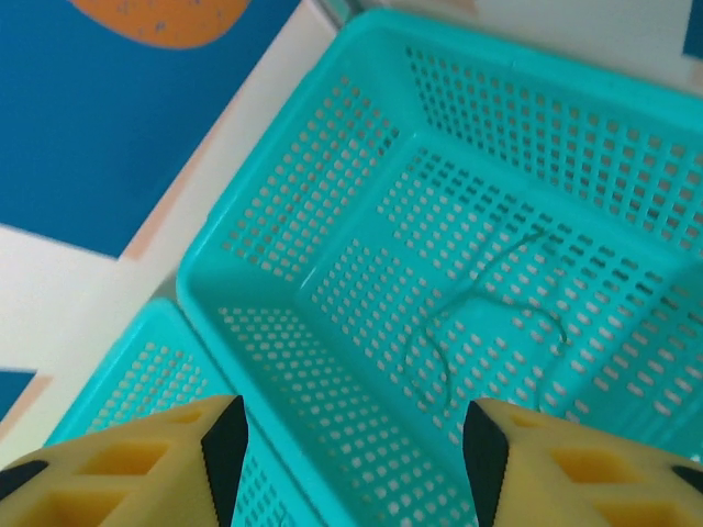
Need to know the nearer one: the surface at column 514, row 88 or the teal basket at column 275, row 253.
The surface at column 514, row 88
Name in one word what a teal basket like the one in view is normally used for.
Storage
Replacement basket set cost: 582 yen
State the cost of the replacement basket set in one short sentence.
The replacement basket set costs 582 yen.
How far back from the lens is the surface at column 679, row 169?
~208 millimeters
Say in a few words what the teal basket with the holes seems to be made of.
Moulded plastic
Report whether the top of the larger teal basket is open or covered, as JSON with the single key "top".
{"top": "open"}
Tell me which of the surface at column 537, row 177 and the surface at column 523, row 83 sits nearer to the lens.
The surface at column 523, row 83
